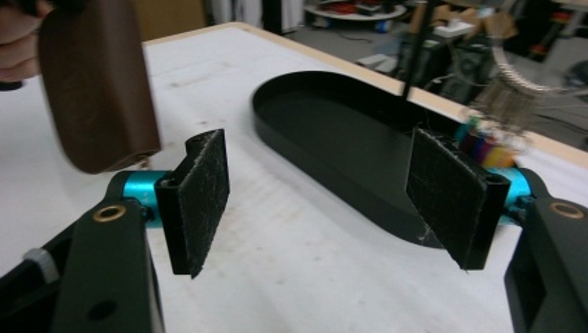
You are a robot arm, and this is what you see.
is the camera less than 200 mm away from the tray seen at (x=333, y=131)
Nope
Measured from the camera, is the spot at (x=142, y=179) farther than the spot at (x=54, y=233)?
Nope
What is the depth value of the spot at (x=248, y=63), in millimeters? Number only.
505
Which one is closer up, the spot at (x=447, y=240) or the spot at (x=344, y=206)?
spot at (x=447, y=240)
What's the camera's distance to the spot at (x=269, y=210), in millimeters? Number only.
261
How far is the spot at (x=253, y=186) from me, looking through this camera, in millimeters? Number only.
283
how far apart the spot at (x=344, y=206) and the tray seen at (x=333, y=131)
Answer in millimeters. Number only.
115
